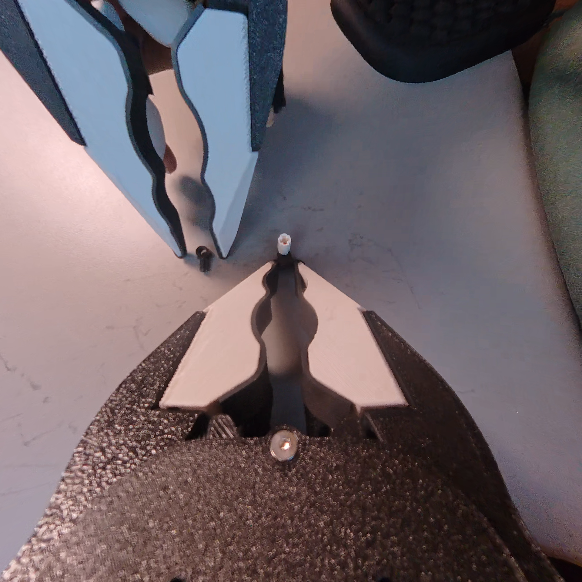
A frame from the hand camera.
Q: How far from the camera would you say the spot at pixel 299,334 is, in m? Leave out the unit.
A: 0.147
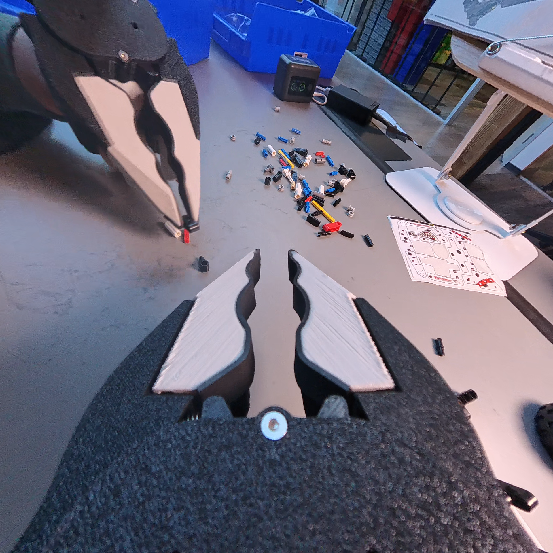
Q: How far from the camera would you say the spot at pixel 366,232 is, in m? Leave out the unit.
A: 0.289
